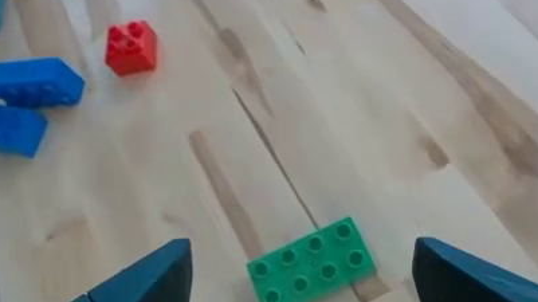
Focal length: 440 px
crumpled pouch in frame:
No
